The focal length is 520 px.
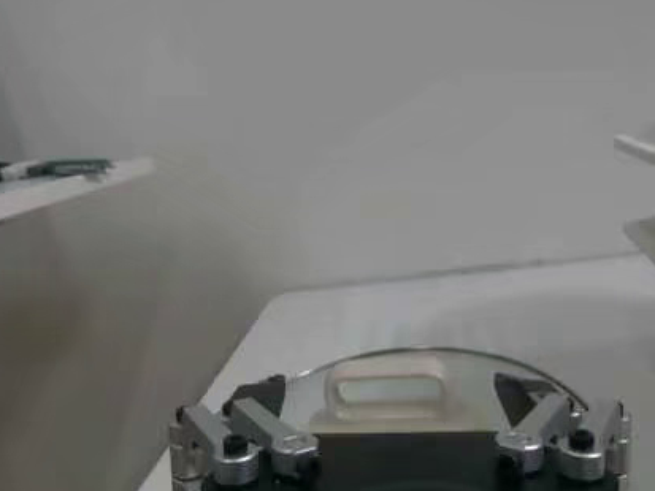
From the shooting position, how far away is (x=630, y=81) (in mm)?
579

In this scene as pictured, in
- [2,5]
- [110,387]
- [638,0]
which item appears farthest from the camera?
[110,387]

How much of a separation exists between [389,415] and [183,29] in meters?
0.527

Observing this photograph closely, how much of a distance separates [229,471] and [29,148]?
0.710 metres

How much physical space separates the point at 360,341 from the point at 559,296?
0.225 metres

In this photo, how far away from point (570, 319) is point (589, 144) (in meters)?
0.233

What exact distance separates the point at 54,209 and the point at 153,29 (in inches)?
11.33

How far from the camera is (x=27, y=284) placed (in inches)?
31.39

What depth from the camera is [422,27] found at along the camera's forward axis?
0.602 metres

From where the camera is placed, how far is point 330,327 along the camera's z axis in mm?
585

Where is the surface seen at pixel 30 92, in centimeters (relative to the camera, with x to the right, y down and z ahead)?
(-38.3, -19.7, 70.6)

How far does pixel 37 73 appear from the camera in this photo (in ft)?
2.288

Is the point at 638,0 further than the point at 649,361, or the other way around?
the point at 638,0

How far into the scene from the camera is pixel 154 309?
0.776 meters

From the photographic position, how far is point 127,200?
730 mm

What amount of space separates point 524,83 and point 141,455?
0.798m

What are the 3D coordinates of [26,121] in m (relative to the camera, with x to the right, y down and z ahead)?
(-0.397, -0.164, 0.720)

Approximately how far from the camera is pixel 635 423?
1.119 ft

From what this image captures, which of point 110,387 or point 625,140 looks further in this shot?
point 110,387

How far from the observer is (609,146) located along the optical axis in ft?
1.981

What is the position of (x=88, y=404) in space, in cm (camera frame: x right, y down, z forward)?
(-38.0, 25.5, 84.8)

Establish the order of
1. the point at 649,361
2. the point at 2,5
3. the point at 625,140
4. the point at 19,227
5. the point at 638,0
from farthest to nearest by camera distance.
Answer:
the point at 19,227
the point at 2,5
the point at 638,0
the point at 649,361
the point at 625,140

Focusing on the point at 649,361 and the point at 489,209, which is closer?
the point at 649,361
